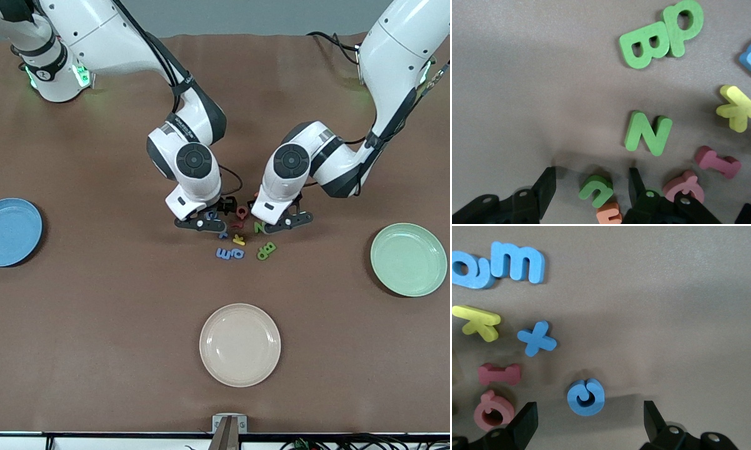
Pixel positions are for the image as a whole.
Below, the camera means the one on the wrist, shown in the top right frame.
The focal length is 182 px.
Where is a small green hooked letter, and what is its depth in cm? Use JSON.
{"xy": [595, 187], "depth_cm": 15.0}
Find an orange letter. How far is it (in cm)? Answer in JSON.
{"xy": [608, 215], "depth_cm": 15.8}
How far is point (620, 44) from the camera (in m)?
0.12
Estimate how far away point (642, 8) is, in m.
0.12
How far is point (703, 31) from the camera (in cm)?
12.4
